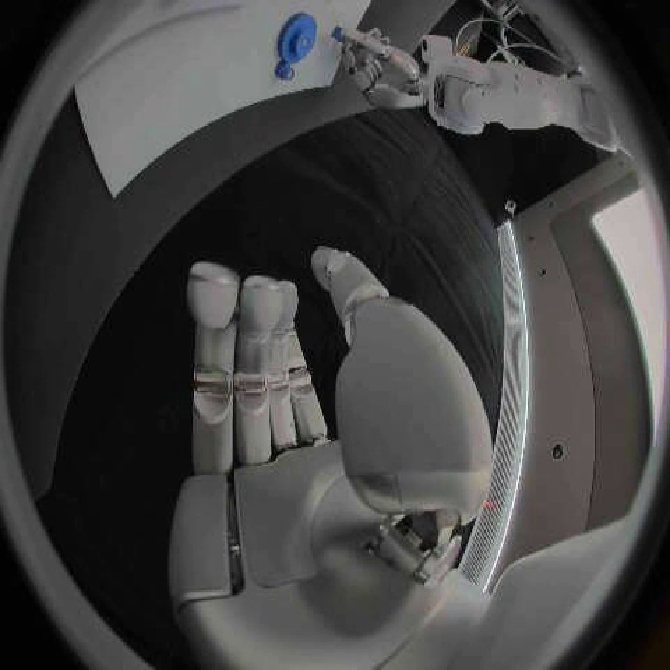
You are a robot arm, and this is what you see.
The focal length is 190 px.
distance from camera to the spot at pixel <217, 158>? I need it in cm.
19.0 centimeters
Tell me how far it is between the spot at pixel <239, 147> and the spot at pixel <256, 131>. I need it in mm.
34 millimeters
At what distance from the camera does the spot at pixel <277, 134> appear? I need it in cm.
26.1 centimeters
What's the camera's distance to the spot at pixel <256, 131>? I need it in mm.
214 millimeters
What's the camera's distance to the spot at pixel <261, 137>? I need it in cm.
23.5 centimeters
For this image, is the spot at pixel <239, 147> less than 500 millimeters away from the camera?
Yep
